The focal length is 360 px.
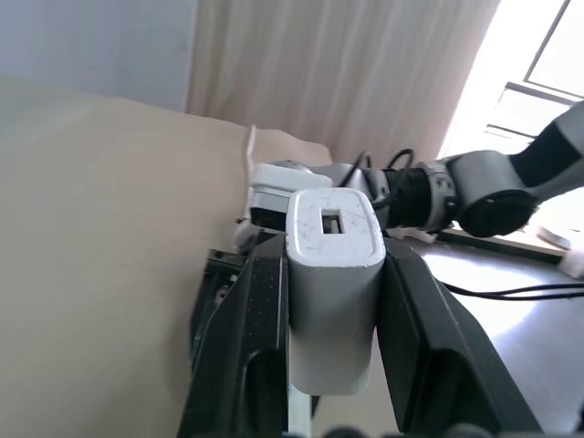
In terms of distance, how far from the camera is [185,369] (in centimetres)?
21.9

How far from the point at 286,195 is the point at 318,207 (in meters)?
0.102

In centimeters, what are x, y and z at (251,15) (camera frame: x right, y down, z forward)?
(-13.4, -66.9, 115.0)

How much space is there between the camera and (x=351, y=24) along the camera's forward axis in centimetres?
115.5

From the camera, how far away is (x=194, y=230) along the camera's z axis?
0.345 m

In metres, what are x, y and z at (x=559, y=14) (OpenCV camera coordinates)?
(1.054, -0.821, 1.399)

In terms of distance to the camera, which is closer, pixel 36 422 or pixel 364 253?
pixel 364 253

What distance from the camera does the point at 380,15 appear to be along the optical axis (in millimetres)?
1142

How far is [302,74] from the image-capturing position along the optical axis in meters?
1.238

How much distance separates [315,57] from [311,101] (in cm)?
14.9

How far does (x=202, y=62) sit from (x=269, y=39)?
0.806ft

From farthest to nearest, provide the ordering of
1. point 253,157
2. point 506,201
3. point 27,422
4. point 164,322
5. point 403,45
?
point 403,45
point 253,157
point 506,201
point 164,322
point 27,422

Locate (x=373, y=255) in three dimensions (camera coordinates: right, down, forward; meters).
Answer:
(0.018, 0.007, 0.079)

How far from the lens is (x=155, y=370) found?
213 millimetres

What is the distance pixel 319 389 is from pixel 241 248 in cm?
18.2

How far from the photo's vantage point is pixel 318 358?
92 mm

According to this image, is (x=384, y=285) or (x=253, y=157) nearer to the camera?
(x=384, y=285)

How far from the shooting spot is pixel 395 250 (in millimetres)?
85

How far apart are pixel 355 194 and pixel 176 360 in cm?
18.0

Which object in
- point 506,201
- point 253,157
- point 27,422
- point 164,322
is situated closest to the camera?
point 27,422

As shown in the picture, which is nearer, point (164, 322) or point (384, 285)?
point (384, 285)

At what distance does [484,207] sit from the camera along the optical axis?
1.002 ft

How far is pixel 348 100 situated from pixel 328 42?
20.6 centimetres
